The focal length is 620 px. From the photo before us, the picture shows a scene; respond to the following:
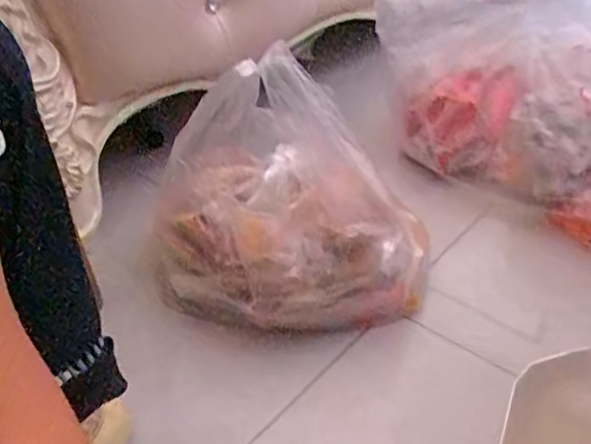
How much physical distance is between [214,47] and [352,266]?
37.2 centimetres

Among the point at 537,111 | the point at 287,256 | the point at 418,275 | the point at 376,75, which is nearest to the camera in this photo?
the point at 287,256

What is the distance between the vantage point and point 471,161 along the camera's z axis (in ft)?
2.760

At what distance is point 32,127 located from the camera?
0.329 m

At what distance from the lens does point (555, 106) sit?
736 millimetres

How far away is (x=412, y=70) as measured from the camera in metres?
0.818

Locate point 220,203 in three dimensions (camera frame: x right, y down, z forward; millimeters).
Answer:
(-70, -17, 586)

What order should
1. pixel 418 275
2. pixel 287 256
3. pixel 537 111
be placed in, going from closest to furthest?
pixel 287 256 < pixel 418 275 < pixel 537 111

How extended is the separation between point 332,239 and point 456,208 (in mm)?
372

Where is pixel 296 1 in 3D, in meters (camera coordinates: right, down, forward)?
(0.002, -0.301, 0.849)

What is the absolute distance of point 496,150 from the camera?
2.661 feet

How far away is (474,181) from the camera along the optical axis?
0.847 meters

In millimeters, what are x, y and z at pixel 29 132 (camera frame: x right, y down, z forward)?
(-141, -47, 330)

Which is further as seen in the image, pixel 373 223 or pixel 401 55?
pixel 401 55

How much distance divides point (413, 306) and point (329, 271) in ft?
0.452

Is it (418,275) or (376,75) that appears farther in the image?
(376,75)

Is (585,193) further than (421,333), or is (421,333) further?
(585,193)

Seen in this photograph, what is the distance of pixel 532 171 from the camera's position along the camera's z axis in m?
0.791

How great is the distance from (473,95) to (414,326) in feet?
1.043

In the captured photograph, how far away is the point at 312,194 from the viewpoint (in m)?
0.628

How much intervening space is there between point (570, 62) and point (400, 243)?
1.116 feet

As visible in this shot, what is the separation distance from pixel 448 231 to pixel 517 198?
0.136m

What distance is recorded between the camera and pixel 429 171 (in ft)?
2.915
